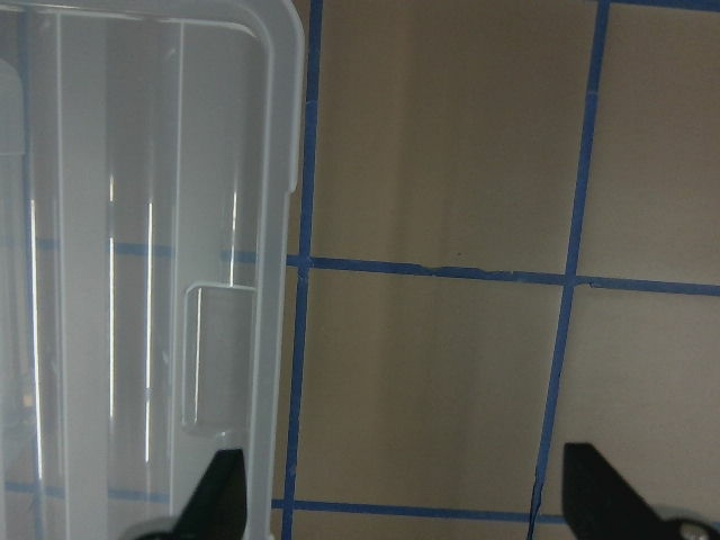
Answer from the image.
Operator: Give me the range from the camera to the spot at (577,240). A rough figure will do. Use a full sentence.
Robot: The distance from the camera to the spot at (577,240) is 43 cm.
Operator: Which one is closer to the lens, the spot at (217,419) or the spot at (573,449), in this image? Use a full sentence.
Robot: Between the spot at (217,419) and the spot at (573,449), the one more in the foreground is the spot at (573,449).
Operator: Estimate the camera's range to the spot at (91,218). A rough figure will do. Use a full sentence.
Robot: The spot at (91,218) has a depth from the camera of 43 cm.
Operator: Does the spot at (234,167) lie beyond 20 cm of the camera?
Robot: Yes.
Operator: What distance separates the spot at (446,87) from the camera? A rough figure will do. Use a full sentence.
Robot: The estimated depth of the spot at (446,87) from the camera is 41 cm.
